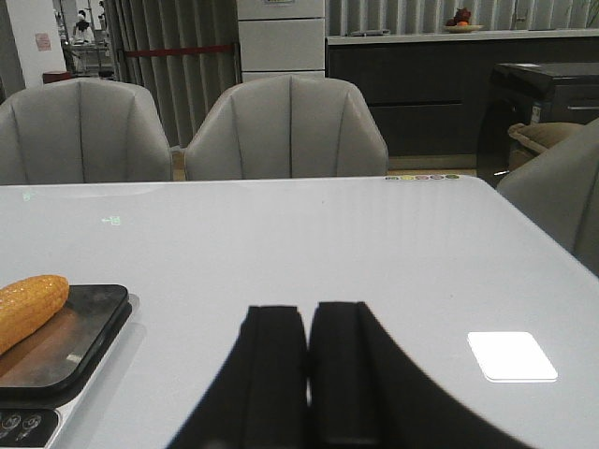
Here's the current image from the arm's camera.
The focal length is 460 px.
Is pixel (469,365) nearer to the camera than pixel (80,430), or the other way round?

Going with pixel (80,430).

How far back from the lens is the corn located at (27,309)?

Approximately 374 mm.

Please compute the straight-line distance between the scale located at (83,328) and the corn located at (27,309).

Roughly 46 mm.

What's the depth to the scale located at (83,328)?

I'd say 391 mm.

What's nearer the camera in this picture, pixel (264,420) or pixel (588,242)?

It looks like pixel (264,420) is nearer.

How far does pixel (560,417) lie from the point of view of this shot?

Around 334 mm.

